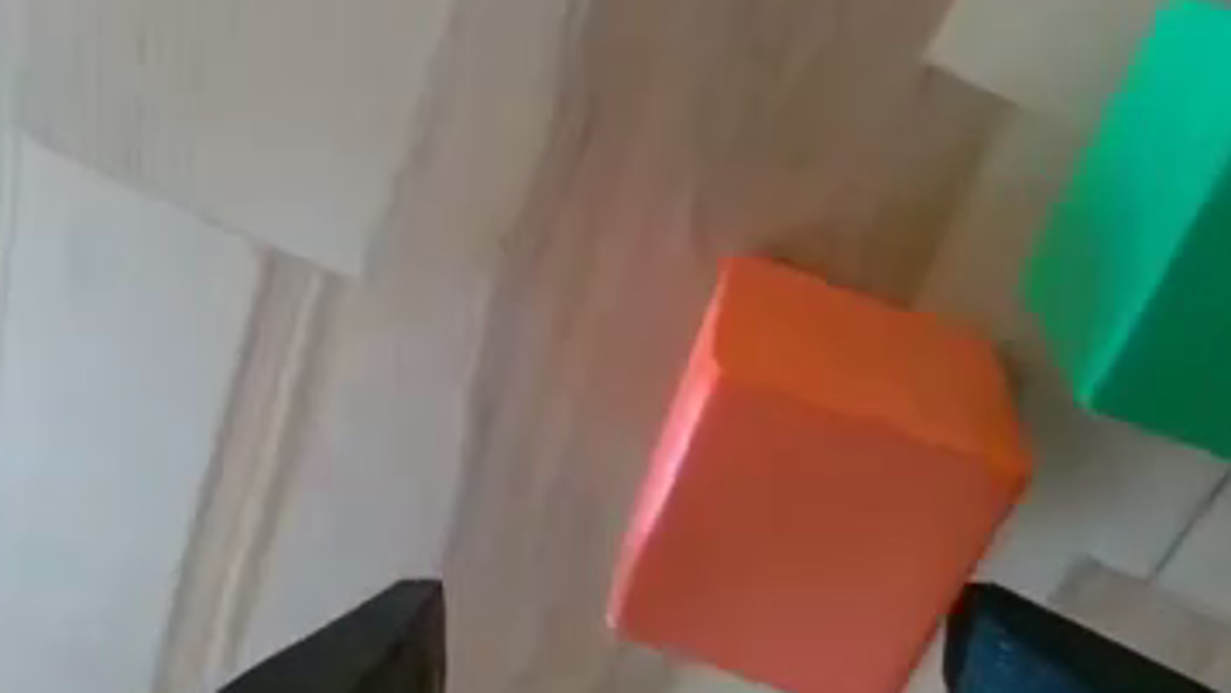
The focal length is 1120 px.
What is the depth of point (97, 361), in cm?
14.1
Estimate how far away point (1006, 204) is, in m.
0.113
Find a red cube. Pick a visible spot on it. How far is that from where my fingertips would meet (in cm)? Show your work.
Where the fingertips would meet: pixel (717, 639), depth: about 11.0 cm
Red cube: pixel (821, 485), depth: about 9.8 cm
Ahead = object depth - fingertip depth = 9.8 - 11.0 = -1.2 cm
Right of the fingertips: about 0.8 cm
Down from the fingertips: about -1.6 cm
Straight-line distance = sqrt(ahead^2 + right^2 + down^2) = sqrt((-1.2)^2 + 0.8^2 + (-1.6)^2) = 2.2 cm
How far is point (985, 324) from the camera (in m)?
0.119
